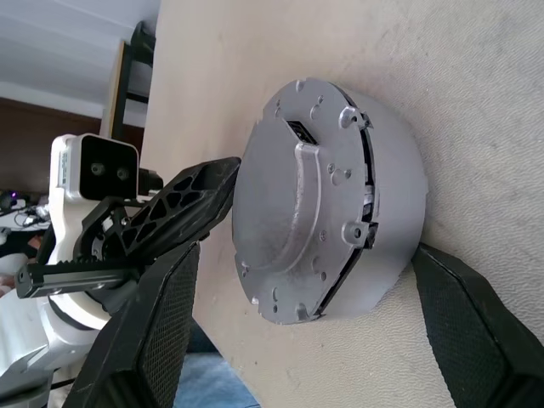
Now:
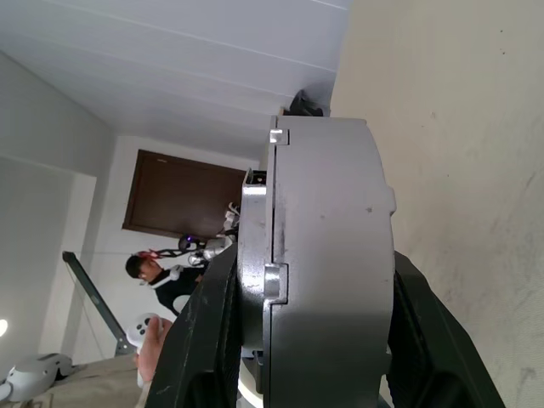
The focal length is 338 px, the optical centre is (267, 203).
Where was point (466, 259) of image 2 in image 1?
hidden
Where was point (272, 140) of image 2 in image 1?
moved
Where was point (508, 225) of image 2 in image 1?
[247, 131]
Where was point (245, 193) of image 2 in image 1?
moved
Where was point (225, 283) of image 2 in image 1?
on the gripper
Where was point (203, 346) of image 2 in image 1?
on the gripper
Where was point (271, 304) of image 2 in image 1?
moved
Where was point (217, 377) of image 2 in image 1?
on the gripper
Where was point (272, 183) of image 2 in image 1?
moved
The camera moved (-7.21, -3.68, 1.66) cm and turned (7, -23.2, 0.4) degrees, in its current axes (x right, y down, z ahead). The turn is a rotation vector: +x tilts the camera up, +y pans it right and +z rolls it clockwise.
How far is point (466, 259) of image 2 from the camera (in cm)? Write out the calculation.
Match in image 1: hidden, so can't triangulate
Estimated depth ~ 24.5 cm
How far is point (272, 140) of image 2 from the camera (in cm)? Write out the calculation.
Match in image 1: it moved, so can't triangulate
Estimated depth ~ 8.3 cm
